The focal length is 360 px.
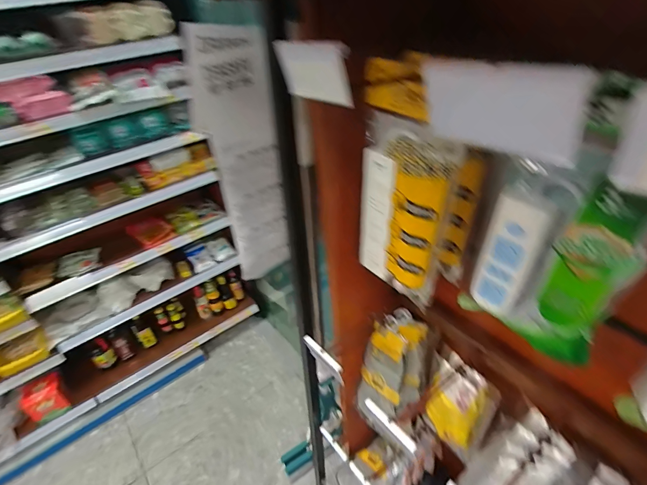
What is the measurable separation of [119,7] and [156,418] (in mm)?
1729

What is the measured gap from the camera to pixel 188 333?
1.909 m

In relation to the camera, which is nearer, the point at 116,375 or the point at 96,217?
the point at 96,217

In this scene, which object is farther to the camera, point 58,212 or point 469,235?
point 58,212

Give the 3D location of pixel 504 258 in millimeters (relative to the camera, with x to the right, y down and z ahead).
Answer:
(214, 19, 427)

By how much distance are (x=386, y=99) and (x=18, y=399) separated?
6.265 ft

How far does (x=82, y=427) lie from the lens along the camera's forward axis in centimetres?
164.1

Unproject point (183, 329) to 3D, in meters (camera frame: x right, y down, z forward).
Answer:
(-0.749, 0.464, 1.931)

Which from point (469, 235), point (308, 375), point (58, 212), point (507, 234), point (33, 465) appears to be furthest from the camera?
point (33, 465)

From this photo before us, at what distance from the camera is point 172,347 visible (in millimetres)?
1863

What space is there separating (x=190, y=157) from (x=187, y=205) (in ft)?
1.028

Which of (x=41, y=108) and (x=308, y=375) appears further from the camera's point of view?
(x=41, y=108)

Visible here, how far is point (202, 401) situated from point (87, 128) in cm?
134.0

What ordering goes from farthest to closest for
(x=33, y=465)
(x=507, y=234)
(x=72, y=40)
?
(x=33, y=465)
(x=72, y=40)
(x=507, y=234)

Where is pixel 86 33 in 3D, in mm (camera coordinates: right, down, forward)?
(-702, -619, 1070)

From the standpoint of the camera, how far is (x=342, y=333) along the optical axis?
699mm

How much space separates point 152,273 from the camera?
1668 millimetres

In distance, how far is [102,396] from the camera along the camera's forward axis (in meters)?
1.683

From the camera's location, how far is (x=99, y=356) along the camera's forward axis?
170.7 cm

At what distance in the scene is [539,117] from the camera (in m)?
0.185

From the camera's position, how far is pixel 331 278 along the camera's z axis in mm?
634

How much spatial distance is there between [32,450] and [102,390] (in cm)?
32.0

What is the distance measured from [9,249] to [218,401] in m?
1.109
